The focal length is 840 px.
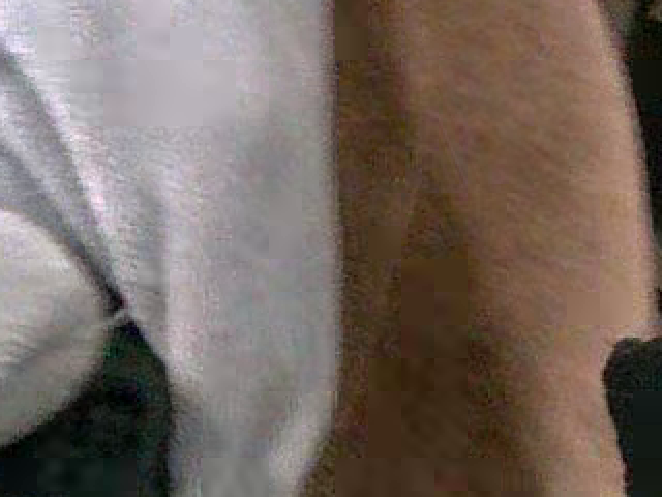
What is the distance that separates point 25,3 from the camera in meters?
0.084

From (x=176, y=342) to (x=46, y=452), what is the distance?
16 millimetres

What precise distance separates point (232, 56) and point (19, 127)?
29mm

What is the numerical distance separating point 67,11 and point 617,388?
0.074 meters

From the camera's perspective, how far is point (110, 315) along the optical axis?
74 mm

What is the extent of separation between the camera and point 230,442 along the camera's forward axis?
0.270 ft

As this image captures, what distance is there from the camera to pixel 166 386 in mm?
74

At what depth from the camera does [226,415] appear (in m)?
0.082

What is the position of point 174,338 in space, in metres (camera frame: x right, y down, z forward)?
(-0.014, 0.008, 0.076)

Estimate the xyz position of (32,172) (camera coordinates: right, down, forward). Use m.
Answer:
(-0.027, -0.007, 0.077)

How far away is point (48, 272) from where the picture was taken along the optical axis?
0.069 m

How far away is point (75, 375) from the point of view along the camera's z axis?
69 mm

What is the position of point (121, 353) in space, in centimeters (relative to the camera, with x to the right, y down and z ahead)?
(-1.8, 0.9, 7.3)

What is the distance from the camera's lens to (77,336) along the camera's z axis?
0.069 m

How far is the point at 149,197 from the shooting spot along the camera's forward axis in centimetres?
8.0
